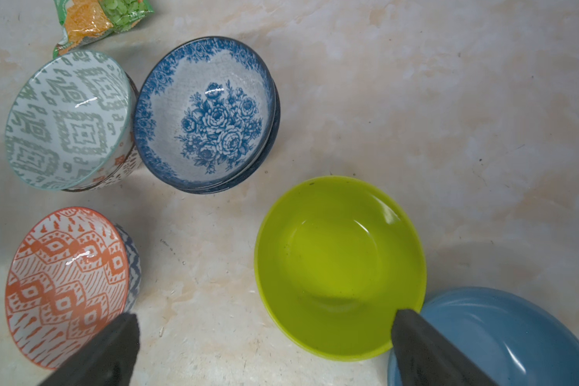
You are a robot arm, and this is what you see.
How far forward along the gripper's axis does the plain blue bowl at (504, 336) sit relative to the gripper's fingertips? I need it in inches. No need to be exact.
2 in
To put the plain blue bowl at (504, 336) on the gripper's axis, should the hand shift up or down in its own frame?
down
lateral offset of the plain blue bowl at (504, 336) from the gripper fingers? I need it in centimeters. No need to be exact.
17 cm right
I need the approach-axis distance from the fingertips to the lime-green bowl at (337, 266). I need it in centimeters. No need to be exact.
9 cm
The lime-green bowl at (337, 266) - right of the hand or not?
yes
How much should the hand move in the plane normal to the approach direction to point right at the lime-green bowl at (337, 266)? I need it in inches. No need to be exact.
2 in right; 3 in down
